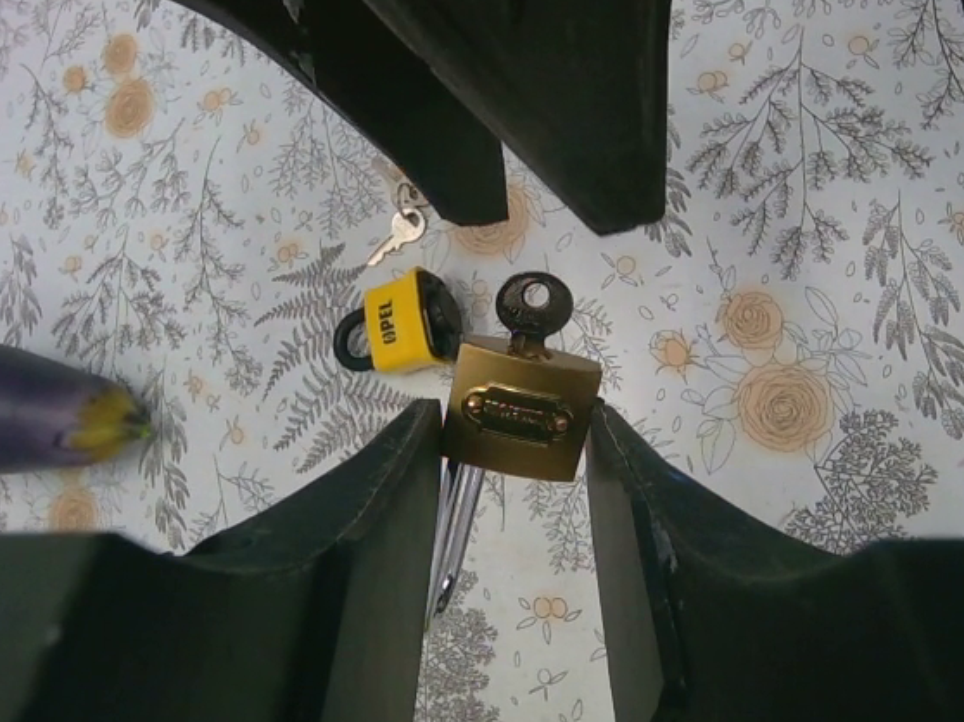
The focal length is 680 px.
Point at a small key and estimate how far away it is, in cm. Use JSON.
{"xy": [408, 225], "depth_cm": 36.6}
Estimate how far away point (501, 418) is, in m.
0.139
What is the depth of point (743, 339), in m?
0.312
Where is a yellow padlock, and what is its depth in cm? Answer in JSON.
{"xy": [408, 316], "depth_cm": 32.8}
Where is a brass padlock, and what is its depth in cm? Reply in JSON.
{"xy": [524, 394], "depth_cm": 13.8}
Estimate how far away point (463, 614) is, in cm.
33.3
